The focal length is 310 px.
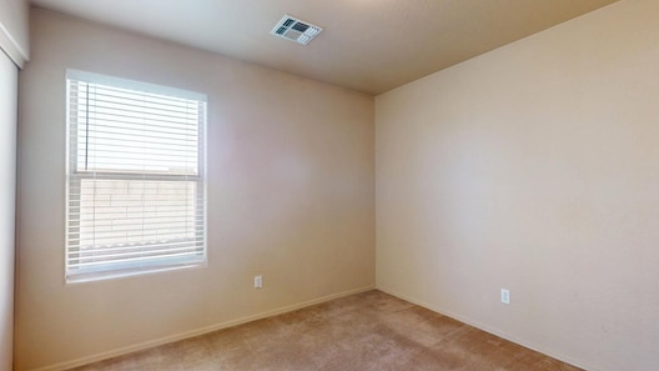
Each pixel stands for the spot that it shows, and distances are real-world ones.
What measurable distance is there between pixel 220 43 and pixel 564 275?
3395mm

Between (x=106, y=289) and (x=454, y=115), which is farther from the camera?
(x=454, y=115)

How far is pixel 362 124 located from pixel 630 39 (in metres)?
2.59

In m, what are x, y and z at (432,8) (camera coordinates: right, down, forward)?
(0.73, -1.25, 2.13)

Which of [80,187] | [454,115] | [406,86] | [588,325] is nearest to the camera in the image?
[588,325]

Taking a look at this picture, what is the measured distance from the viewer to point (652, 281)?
5.99 feet

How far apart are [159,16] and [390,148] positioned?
2.62 m

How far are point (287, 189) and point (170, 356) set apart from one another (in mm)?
1758

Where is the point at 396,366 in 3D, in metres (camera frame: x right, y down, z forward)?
(0.50, 1.34, 2.24)

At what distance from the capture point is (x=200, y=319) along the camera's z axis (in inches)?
112

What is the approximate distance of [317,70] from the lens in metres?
3.28

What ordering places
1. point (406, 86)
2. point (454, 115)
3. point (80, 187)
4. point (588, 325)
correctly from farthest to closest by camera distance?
point (406, 86) > point (454, 115) > point (80, 187) > point (588, 325)

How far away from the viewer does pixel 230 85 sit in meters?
3.04

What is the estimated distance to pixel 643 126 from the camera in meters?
1.87

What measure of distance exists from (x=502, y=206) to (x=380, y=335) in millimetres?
1590

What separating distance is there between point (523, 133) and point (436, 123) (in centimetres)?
92

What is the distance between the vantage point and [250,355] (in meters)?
2.47

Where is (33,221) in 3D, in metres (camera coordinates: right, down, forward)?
(-2.05, 0.25, 2.30)

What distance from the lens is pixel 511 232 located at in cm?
259

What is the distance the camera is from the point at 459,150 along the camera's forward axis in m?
3.01

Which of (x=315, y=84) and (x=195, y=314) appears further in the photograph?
(x=315, y=84)

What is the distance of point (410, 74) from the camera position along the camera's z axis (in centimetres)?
332
